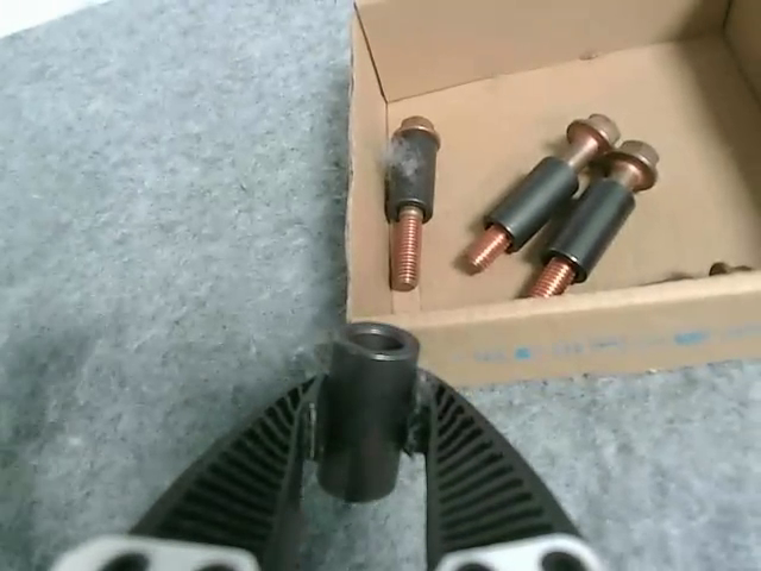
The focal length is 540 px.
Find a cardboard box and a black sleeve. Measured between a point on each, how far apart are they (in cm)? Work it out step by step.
Cardboard box: pixel (559, 334), depth: about 14.1 cm
Black sleeve: pixel (368, 411), depth: about 11.4 cm
Difference across the image: about 5.1 cm
Depth difference = 14.1 - 11.4 = 2.7 cm
Distance = sqrt(difference across the image^2 + depth difference^2) = sqrt(5.1^2 + 2.7^2) = 5.8 cm
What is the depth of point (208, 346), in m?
0.208
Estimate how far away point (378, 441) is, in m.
0.117
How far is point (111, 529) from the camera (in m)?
0.182
